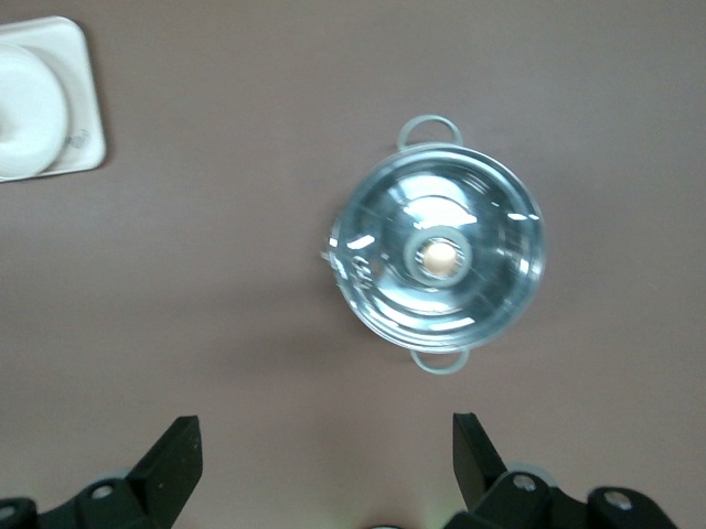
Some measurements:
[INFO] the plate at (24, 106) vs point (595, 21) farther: The plate at (24, 106)
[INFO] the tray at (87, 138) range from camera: 65 cm
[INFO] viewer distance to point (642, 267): 60 cm
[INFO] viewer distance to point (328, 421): 68 cm
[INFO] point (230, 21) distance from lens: 60 cm
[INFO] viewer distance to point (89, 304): 69 cm
